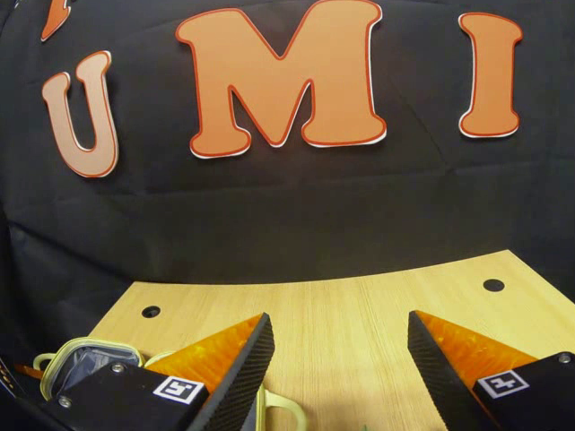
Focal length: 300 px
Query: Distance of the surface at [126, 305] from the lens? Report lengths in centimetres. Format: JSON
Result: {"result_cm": 70.0}
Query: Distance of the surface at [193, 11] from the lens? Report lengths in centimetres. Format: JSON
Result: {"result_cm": 37.5}
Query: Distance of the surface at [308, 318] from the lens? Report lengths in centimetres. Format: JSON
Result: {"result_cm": 59.6}
